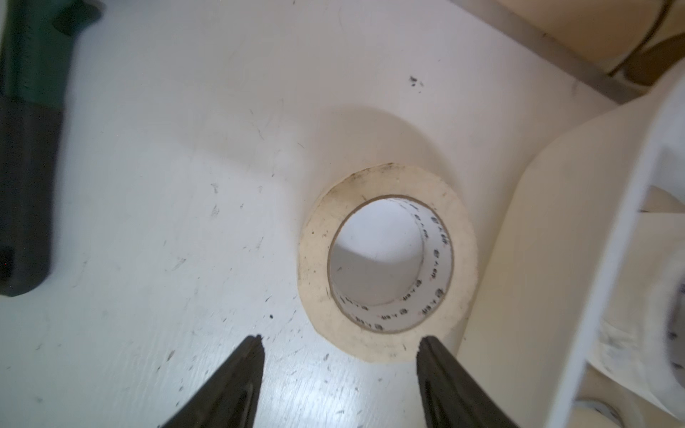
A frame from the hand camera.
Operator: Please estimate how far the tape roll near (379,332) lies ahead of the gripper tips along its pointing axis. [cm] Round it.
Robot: 4 cm
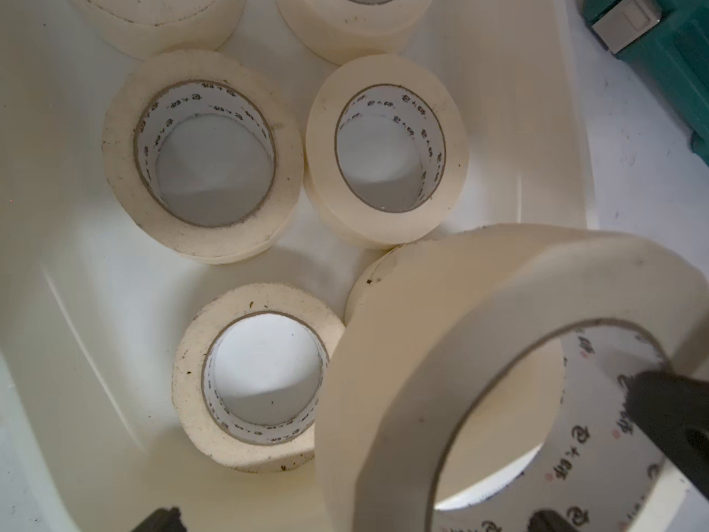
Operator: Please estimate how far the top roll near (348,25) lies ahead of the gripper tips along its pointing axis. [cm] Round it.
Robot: 23 cm
